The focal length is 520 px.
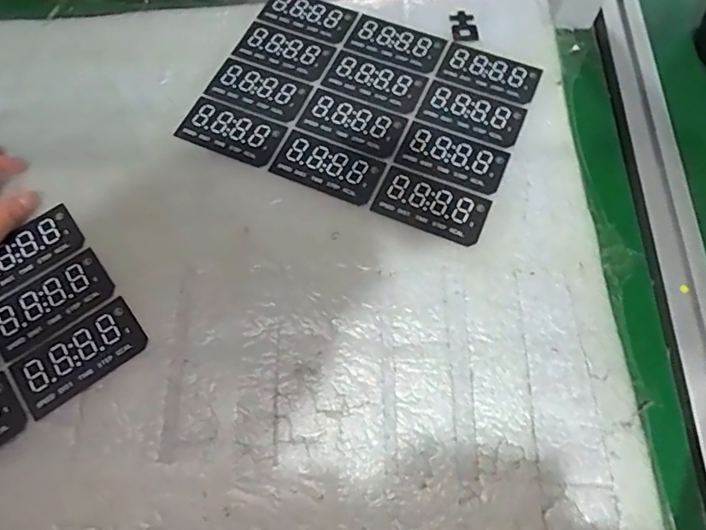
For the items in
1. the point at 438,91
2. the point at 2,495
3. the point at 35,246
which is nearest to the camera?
the point at 2,495

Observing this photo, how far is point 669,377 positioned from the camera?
15.40 inches

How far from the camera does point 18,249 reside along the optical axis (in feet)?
1.388

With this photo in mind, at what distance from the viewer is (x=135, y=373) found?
38.3 centimetres

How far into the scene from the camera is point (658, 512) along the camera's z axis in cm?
34.8

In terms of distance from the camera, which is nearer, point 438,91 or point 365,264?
point 365,264

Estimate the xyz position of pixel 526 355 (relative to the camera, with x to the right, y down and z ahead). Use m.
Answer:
(0.129, 0.067, 0.388)

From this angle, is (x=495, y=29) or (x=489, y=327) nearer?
(x=489, y=327)

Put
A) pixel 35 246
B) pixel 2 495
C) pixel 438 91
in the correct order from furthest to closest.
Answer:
pixel 438 91 > pixel 35 246 > pixel 2 495

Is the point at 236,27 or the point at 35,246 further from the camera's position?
the point at 236,27

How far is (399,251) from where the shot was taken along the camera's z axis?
0.426m

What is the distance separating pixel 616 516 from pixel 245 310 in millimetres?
294

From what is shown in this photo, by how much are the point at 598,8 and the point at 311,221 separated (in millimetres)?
359

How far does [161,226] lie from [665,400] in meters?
0.410

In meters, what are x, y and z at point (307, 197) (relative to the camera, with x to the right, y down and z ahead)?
(-0.039, -0.057, 0.444)

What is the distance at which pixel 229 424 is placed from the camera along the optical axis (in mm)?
372

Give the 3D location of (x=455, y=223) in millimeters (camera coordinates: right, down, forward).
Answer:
(85, -34, 435)

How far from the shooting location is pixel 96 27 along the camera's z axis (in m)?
0.524

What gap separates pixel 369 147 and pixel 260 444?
262 millimetres

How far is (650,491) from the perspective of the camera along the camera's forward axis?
35.3 cm

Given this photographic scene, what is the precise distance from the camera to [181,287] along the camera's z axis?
41.3cm

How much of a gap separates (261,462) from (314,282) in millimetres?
137

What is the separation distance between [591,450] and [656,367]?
3.39 inches
